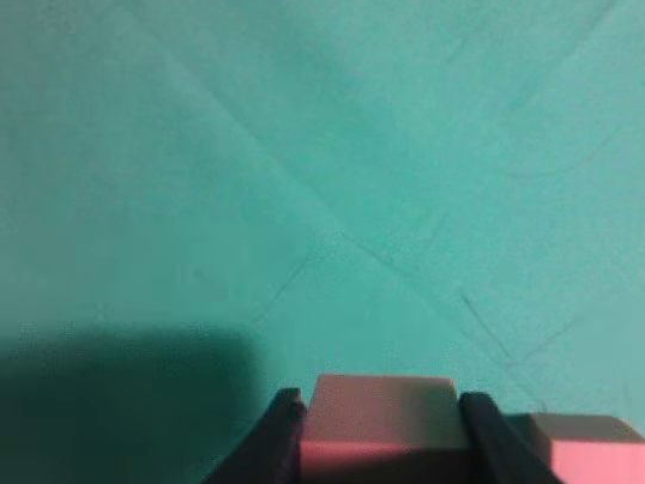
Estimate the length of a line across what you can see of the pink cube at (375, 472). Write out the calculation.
Real span: about 2.8 cm
Opposite edges: (301, 472), (465, 472)
Span in the image = 465 - 301 = 164 px
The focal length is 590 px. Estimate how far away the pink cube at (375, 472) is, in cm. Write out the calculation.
Distance from the camera = focal length * real span / span in the image = 590 * 2.8 / 164 = 10.1 cm
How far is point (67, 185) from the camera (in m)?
0.205
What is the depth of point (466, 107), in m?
0.202
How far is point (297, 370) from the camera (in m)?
0.204
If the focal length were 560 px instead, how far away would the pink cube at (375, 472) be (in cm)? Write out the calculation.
Distance from the camera = focal length * real span / span in the image = 560 * 2.8 / 164 = 9.6 cm
